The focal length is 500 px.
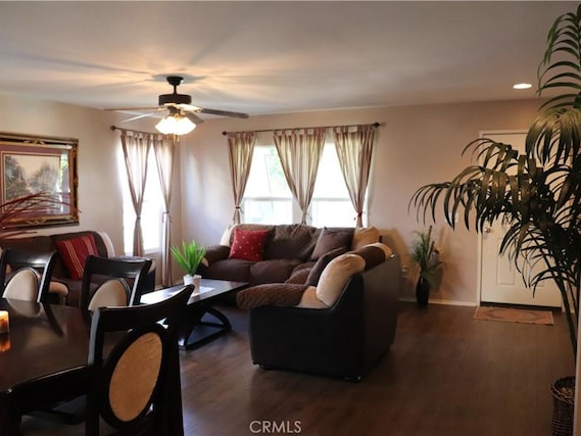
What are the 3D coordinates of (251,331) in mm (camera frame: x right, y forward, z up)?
(-292, 3773, -856)

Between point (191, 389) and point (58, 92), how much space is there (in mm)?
3260

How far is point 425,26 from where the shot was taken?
2903 millimetres

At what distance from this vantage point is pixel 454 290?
593cm

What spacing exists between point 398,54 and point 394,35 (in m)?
0.48

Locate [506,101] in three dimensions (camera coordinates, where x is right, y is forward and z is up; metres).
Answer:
(2.43, 5.57, 1.31)

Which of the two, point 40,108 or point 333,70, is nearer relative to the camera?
point 333,70

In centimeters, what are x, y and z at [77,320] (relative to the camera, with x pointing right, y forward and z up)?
(-100, 235, -48)

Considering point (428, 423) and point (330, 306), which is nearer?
point (428, 423)

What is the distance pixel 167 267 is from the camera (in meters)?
7.00

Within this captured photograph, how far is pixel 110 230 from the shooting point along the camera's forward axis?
6.29 m

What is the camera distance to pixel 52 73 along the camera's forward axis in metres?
4.08

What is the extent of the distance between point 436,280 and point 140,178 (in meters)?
3.95

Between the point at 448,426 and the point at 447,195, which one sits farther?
the point at 448,426

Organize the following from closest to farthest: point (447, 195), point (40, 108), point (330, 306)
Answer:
point (447, 195)
point (330, 306)
point (40, 108)

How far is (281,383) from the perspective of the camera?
3.55 meters

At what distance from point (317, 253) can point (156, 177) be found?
8.68ft

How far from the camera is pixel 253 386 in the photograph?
11.5 feet

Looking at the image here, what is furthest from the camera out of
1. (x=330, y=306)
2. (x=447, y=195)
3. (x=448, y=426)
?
(x=330, y=306)

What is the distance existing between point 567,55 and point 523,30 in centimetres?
84

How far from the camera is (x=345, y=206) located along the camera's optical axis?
6.47m

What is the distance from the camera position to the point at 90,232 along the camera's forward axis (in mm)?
5705

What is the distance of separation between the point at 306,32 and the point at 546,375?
9.83 ft
